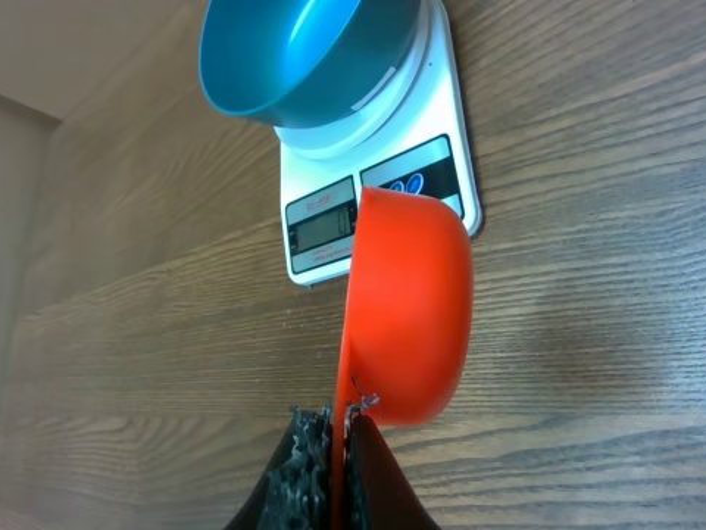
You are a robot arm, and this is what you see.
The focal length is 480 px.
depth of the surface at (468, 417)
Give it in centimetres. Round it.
Depth: 26 cm.
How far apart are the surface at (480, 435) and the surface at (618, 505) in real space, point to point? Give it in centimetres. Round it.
It's about 7 cm.
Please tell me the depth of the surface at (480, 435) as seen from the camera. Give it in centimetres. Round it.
The depth is 26 cm.
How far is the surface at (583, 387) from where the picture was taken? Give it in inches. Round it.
Its depth is about 9 in.
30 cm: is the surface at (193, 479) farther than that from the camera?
Yes
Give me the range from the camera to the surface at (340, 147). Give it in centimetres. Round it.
Depth: 32 cm.
